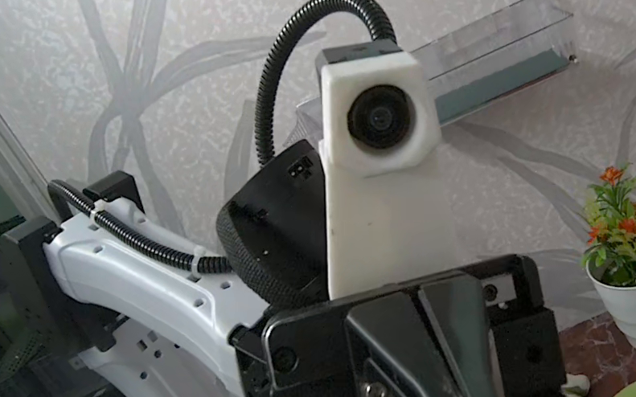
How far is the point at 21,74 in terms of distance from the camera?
811 millimetres

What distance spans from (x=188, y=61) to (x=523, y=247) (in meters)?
0.522

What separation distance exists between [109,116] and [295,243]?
0.620m

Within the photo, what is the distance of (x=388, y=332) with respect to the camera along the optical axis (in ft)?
0.521

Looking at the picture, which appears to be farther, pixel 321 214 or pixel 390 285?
pixel 321 214

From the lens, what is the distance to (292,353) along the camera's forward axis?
181 millimetres

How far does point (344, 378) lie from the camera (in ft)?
0.598

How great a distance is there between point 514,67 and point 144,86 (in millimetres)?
488

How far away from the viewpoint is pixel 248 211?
0.262 metres

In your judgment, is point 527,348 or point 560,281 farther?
point 560,281

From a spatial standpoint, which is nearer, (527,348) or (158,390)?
(527,348)

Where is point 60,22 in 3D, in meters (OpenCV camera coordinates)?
(-0.317, -0.212, 0.779)

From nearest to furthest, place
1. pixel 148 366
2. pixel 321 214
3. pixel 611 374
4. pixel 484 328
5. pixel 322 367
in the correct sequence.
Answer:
pixel 484 328 < pixel 322 367 < pixel 321 214 < pixel 148 366 < pixel 611 374

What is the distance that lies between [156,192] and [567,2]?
61.2 centimetres

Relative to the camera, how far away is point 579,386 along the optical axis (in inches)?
22.88

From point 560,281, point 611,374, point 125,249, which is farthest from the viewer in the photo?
point 560,281

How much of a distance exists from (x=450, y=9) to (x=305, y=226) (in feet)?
1.680

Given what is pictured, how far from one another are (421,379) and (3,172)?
82.8 cm

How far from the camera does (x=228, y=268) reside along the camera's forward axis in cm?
37.7

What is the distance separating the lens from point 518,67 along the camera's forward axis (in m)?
0.588

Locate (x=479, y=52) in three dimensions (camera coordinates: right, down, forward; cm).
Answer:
(19.0, -15.9, 60.9)

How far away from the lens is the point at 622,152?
2.255ft

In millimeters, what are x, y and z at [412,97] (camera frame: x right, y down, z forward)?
(30, -29, 164)
